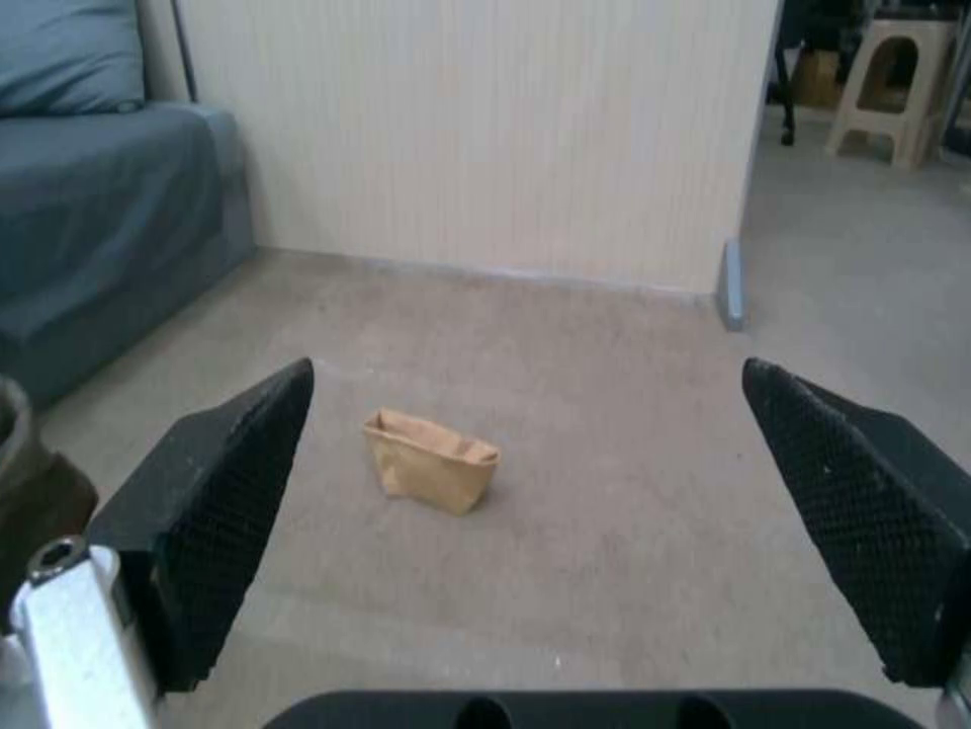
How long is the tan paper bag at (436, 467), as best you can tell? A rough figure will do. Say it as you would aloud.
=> Seven inches.
